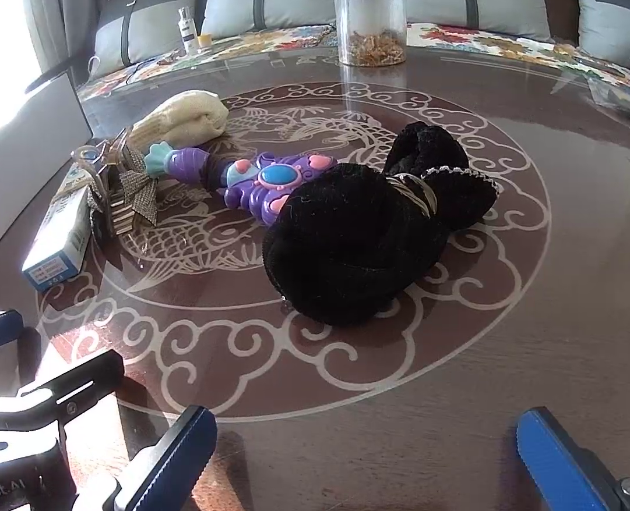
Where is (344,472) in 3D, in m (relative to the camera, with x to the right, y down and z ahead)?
(0.008, 0.068, 0.097)

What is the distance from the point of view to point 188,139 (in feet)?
0.823

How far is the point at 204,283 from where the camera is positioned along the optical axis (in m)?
0.164

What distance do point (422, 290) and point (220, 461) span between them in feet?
0.337

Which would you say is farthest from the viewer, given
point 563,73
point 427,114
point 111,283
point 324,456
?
point 563,73

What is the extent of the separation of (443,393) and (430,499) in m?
0.037

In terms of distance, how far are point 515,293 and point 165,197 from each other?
21.5 cm

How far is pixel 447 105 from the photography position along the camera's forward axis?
0.895ft

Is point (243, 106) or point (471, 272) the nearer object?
point (471, 272)

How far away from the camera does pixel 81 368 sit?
0.370 ft

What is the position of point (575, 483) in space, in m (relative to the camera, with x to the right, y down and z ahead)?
(0.060, 0.052, 0.054)

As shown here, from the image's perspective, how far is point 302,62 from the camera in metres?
0.417

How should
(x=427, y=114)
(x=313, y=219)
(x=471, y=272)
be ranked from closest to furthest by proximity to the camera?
1. (x=313, y=219)
2. (x=471, y=272)
3. (x=427, y=114)

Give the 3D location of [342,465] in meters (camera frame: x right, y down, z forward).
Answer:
(0.007, 0.066, 0.099)

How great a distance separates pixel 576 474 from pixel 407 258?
0.090m

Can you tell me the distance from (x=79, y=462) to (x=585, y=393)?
20.6 cm

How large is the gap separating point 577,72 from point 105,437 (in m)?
0.992

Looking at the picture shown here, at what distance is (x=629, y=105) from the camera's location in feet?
0.887

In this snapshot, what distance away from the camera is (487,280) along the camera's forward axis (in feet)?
0.462

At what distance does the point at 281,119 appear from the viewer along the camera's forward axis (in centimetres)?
28.3

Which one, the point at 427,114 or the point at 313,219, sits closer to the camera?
the point at 313,219

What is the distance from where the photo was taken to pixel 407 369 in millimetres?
119

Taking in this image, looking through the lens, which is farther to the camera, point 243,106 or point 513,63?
point 513,63
